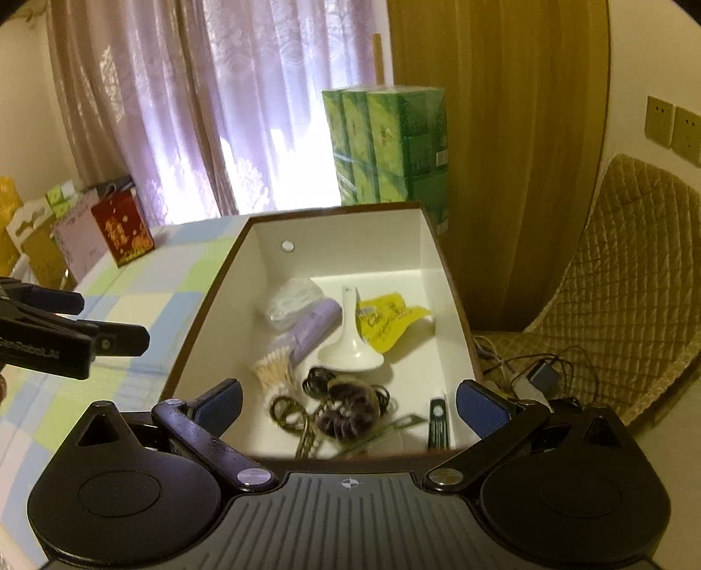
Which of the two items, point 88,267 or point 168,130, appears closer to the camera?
point 88,267

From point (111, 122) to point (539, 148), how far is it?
1.945m

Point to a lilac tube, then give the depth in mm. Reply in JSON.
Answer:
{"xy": [313, 329], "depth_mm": 401}

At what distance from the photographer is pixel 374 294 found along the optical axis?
1.518 ft

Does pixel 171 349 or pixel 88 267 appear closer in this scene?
pixel 171 349

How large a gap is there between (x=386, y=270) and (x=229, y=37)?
137.1cm

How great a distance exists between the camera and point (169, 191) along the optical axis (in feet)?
4.908

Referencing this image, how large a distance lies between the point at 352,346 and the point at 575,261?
59.4 cm

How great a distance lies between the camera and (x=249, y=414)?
0.334 meters

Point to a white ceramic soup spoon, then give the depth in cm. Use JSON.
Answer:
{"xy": [351, 347], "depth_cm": 37.7}

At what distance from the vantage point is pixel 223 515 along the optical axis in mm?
44

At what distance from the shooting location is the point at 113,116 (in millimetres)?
1201

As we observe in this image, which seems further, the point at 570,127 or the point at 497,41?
the point at 570,127

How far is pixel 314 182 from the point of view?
1501 mm

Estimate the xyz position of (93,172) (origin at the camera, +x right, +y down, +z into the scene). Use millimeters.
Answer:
(-1581, -803, 1443)

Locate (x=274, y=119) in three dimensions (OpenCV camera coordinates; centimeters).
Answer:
(-34.9, -84.2, 131.4)

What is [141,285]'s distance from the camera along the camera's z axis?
56.1 centimetres

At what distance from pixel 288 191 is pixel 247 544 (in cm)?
165.9

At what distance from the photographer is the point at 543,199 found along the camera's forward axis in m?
0.646
